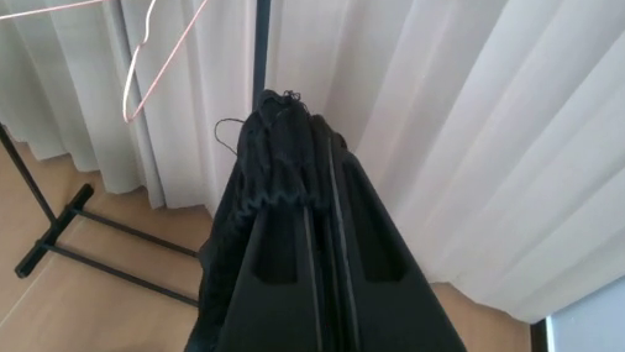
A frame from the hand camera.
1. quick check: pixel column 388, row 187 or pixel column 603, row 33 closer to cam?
pixel column 603, row 33
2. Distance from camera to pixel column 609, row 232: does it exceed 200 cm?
No.
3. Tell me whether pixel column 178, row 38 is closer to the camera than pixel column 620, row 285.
Yes.
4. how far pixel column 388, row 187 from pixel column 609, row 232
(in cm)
53.9
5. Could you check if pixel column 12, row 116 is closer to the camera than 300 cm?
Yes.
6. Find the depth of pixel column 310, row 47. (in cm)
89.5
